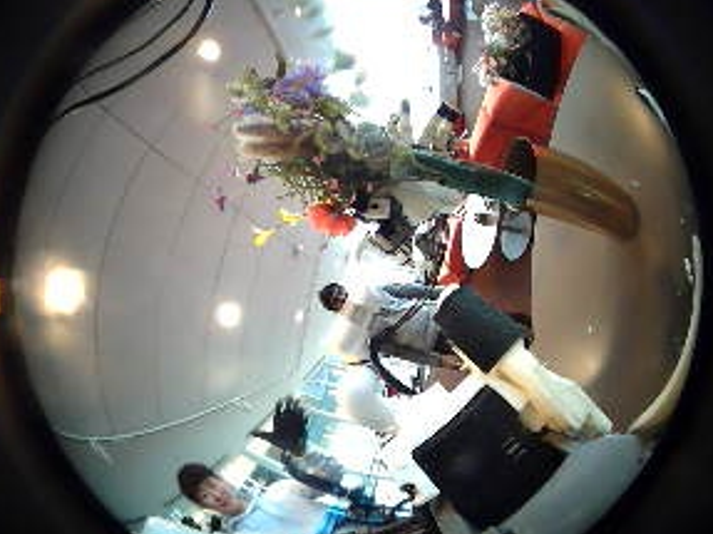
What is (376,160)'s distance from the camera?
191mm

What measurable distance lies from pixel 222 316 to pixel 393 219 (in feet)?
7.56

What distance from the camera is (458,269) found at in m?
2.62

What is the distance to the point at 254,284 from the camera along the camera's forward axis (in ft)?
7.57

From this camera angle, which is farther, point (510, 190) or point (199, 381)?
point (199, 381)

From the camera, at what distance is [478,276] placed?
2.32m

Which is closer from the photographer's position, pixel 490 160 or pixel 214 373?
pixel 490 160

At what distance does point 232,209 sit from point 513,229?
295.8 centimetres

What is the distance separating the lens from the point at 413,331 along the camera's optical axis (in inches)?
44.12

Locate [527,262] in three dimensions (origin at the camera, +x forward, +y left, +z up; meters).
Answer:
(1.328, -1.568, 0.054)

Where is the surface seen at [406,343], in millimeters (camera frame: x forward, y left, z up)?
(1142, -323, -500)

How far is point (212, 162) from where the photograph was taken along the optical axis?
1435 millimetres

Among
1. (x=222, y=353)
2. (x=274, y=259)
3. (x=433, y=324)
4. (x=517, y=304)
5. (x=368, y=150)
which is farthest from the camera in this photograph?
(x=274, y=259)

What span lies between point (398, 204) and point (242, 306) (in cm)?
246.6

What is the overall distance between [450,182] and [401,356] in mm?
1179

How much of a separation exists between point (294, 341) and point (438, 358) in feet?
9.92

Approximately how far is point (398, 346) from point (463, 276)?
6.730ft

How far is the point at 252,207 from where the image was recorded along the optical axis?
2106mm

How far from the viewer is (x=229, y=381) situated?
185.1cm

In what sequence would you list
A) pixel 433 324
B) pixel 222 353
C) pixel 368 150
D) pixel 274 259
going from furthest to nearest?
pixel 274 259
pixel 222 353
pixel 433 324
pixel 368 150

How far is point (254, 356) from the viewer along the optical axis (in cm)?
233.0

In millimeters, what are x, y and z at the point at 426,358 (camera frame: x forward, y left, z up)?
(1078, -445, -586)

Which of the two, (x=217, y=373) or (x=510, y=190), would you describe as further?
(x=217, y=373)
